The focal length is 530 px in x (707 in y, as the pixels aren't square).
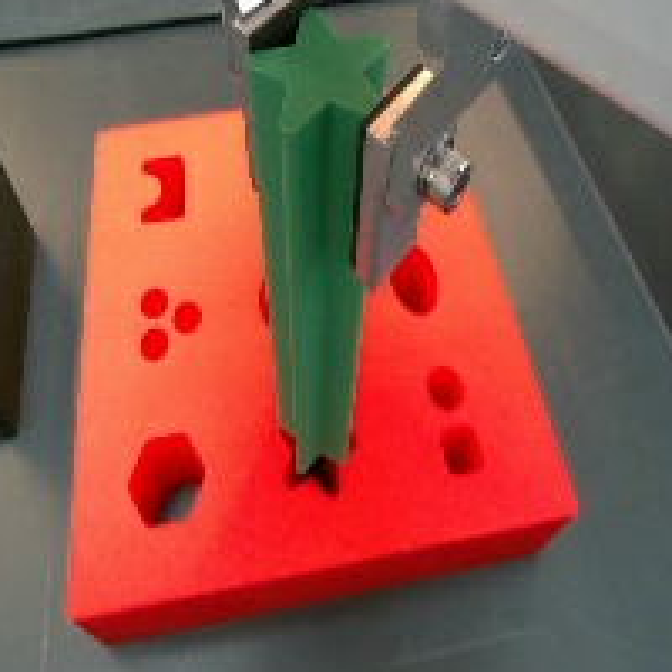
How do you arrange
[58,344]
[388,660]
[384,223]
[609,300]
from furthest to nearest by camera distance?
[609,300], [58,344], [388,660], [384,223]

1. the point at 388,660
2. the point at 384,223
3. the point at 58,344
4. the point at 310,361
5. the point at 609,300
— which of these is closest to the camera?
the point at 384,223

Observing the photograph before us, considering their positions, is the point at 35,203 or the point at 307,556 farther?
the point at 35,203

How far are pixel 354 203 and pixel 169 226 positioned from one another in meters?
0.200

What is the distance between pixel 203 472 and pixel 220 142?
159 millimetres

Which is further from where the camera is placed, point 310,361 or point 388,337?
point 388,337

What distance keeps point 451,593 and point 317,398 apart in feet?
0.423

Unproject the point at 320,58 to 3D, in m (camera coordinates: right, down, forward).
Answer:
(-0.004, -0.051, 0.126)

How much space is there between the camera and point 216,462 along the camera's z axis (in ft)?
0.797

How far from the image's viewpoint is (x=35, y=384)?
305mm

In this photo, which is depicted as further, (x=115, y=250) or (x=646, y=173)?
(x=646, y=173)

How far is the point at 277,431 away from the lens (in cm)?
25.1

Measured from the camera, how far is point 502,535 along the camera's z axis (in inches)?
9.65

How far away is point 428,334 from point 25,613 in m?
0.232

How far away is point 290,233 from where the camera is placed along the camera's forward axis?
0.438ft

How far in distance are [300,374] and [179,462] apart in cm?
11.8

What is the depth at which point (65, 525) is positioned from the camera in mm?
274

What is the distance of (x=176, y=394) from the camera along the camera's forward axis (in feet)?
0.838

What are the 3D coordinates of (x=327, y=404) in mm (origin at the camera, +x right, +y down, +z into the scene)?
(-4, 20, 205)

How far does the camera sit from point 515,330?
0.284m

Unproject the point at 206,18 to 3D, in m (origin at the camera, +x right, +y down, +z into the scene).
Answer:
(-0.116, -0.214, 0.454)

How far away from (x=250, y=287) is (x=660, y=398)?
251 millimetres

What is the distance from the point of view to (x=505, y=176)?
15.64 inches
